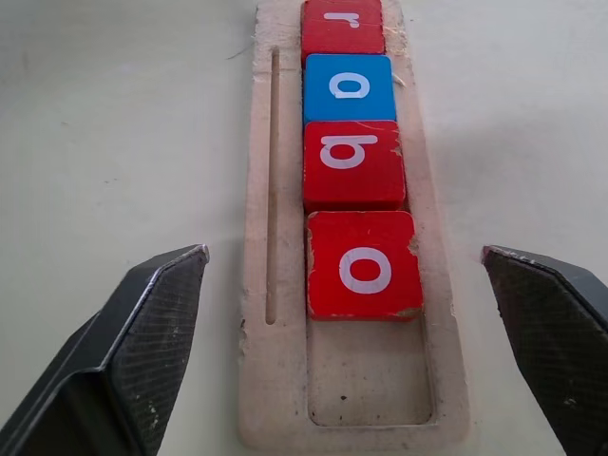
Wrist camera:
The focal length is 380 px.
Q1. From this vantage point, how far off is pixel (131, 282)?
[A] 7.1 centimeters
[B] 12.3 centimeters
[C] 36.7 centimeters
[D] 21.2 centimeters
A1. A

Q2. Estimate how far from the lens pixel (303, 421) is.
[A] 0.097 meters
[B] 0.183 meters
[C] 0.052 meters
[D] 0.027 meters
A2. A

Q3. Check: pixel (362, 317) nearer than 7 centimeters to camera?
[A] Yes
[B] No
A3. B

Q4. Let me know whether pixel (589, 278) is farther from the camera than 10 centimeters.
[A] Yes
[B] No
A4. B

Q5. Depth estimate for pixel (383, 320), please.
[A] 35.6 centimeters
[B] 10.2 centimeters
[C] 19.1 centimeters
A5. B

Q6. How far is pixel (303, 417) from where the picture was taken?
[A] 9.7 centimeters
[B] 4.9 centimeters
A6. A

